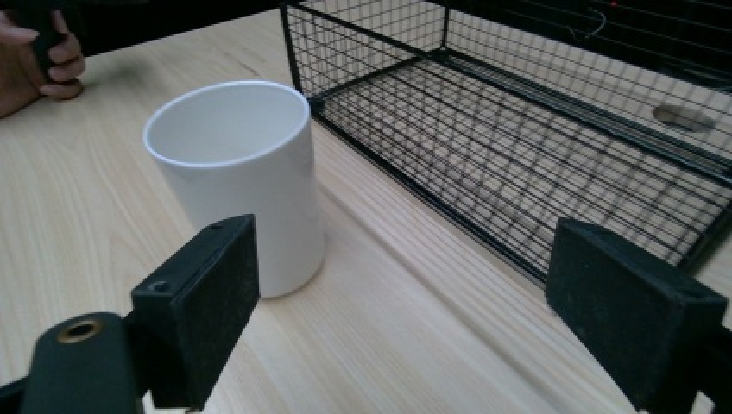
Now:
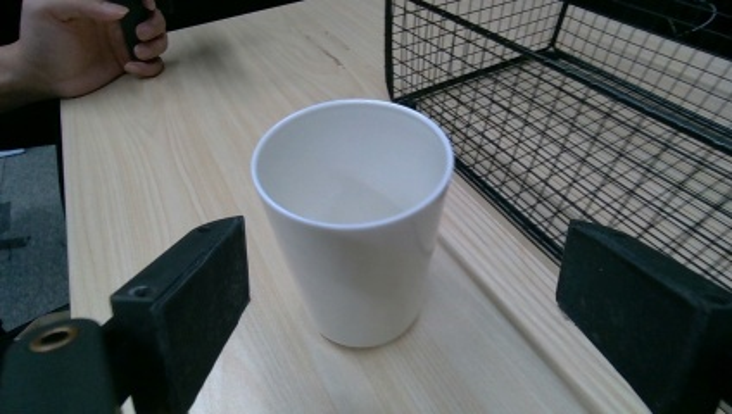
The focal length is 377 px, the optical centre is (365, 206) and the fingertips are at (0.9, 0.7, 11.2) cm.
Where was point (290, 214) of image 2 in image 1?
[192, 171]
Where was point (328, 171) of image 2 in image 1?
[225, 147]
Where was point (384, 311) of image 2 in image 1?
[289, 263]
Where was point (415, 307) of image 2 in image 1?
[317, 258]
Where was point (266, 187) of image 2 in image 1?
[161, 154]
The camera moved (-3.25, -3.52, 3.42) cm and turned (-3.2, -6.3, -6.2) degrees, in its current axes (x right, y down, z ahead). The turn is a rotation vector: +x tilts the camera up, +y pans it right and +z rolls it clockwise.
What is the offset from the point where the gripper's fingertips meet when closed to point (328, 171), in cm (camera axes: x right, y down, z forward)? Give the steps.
Match in image 1: (225, 147)
Lens distortion: small
Without the rotation = (225, 147) rotated by (3.2, 6.3, 6.2) degrees = (277, 115)
Disparity in y = 115 − 171 = -56 px
Pixels from centre = 115 − 206 = -91 px
Depth = (focal length × move down − pixels from centre × move ahead) / disparity = (377 × (-3.52) − (-91) × 3.42) / (-56) = (-1327.04 − (-311.22)) / (-56) = -1015.82 / (-56) = 18.1 cm
Right of the camera = (x − centre x) × depth / focal length = (328 − 365) × 18.1 / 377 = -1.8 cm
Down from the camera = (y − centre y) × depth / focal length = (171 − 206) × 18.1 / 377 = -1.7 cm
From the fingertips = (right, down, depth) − fingertips = (-1.8, -1.7, 18.1) − (0.9, 0.7, 11.2) = (-2.7, -2.4, 6.9) cm
Between the fingers? no
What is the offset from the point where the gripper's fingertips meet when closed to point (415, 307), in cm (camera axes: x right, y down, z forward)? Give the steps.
Match in image 1: (317, 258)
Lens distortion: small
Without the rotation = (317, 258) rotated by (3.2, 6.3, 6.2) degrees = (355, 233)
Disparity in y = 233 − 307 = -74 px
Pixels from centre = 233 − 206 = 27 px
Depth = (focal length × move down − pixels from centre × move ahead) / disparity = (377 × (-3.52) − 27 × 3.42) / (-74) = (-1327.04 − 92.34) / (-74) = -1419.38 / (-74) = 19.2 cm
Right of the camera = (x − centre x) × depth / focal length = (415 − 365) × 19.2 / 377 = 2.5 cm
Down from the camera = (y − centre y) × depth / focal length = (307 − 206) × 19.2 / 377 = 5.1 cm
From the fingertips = (right, down, depth) − fingertips = (2.5, 5.1, 19.2) − (0.9, 0.7, 11.2) = (1.6, 4.4, 8.0) cm
Between the fingers? no
